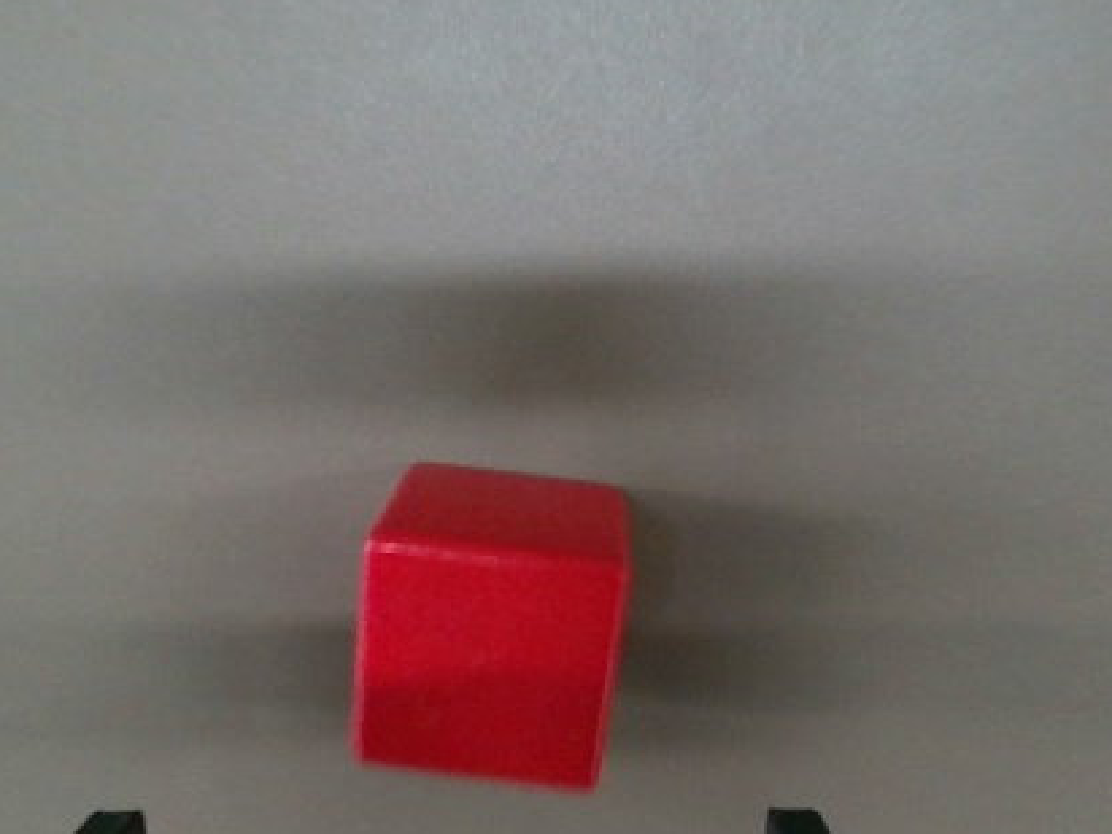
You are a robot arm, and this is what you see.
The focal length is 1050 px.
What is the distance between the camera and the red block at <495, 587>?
around 196mm
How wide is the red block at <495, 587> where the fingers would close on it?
around 48mm
